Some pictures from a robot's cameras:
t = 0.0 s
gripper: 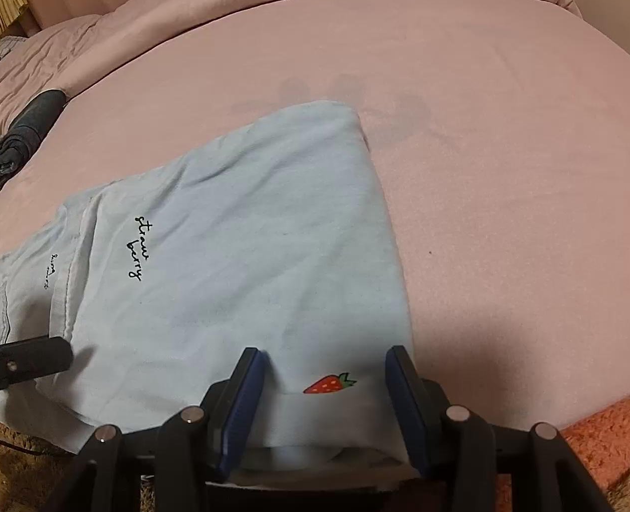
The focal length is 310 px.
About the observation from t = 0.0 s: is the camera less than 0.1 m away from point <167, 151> no
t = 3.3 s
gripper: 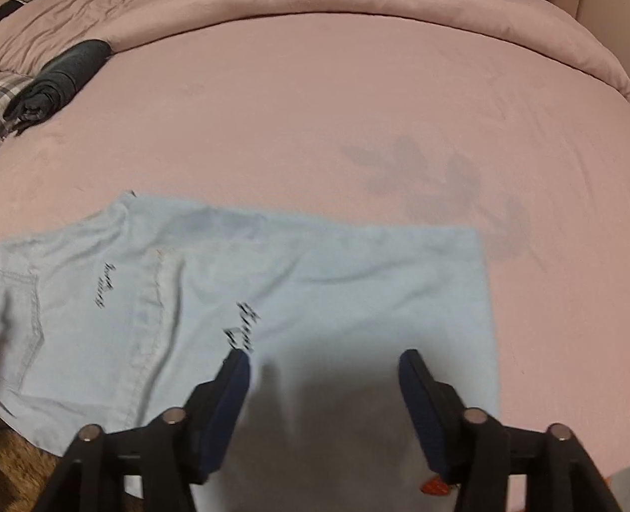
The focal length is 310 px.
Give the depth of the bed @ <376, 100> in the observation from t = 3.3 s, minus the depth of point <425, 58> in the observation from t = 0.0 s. 0.056 m
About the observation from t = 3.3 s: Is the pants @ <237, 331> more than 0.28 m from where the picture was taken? no
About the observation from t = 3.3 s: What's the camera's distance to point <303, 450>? 0.133 m
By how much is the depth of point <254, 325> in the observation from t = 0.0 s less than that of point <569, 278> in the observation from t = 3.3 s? 0.031 m
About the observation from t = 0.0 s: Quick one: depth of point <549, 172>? 0.143 m
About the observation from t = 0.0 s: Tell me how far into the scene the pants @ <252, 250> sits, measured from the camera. 0.151 m
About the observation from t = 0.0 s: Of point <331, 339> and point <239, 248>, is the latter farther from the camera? yes
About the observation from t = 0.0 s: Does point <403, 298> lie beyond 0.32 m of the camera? no
